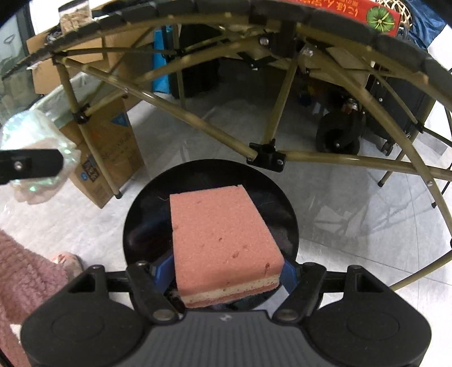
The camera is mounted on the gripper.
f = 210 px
How does the sponge compare with the black bin at (141, 225) in distance from the camera? Answer farther or closer.
Closer.
Taking the black bin at (141, 225) as the fixed target, in which direction, right or left, must the sponge travel within the frame?
Left.
If the gripper fingers can only open to 40 millimetres, is the sponge too wide to fit between them? True or false?
True.
